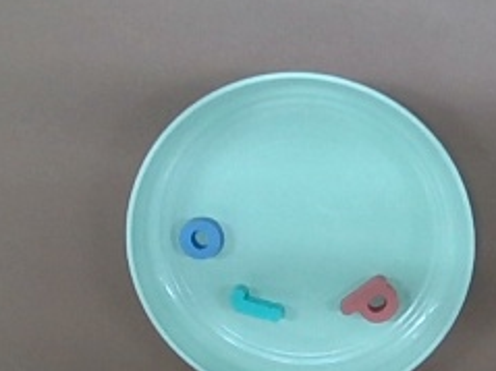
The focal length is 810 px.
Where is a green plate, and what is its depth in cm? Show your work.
Location: (331, 191)
Endpoints: (127, 238), (474, 238)
Size in the image = 474 − 127 = 347 px
Real size ≈ 19.7 cm
Distance from the camera = focal length × real size / size in the image = 810 × 19.7 / 347 = 46.0 cm
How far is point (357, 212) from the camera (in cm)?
47.2
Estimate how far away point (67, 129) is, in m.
0.469
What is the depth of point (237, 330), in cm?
49.2
